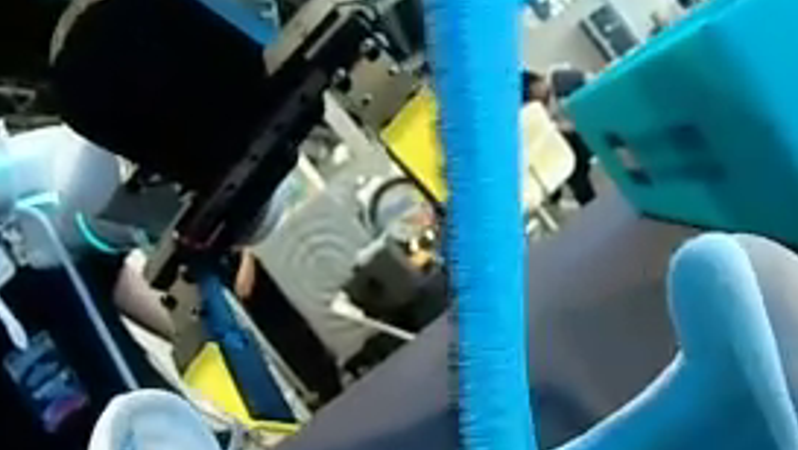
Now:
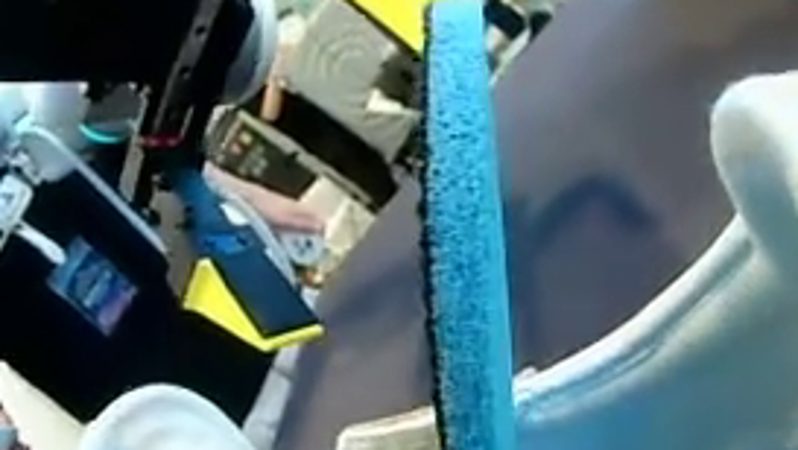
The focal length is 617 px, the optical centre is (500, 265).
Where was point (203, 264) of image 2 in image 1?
[210, 346]
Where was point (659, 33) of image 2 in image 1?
[623, 270]
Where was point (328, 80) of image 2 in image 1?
[300, 271]
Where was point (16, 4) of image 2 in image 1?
[117, 71]
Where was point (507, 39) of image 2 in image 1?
hidden
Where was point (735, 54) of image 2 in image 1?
hidden
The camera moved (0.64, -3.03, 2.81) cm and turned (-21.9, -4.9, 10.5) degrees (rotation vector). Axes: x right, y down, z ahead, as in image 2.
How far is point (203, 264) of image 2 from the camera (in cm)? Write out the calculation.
Match in image 1: (210, 346)
Lens distortion: too large to triangulate
Depth by eye ≈ 16.1 cm
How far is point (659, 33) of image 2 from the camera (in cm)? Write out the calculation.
Match in image 1: (623, 270)
Lens distortion: too large to triangulate
Depth by eye ≈ 44.1 cm
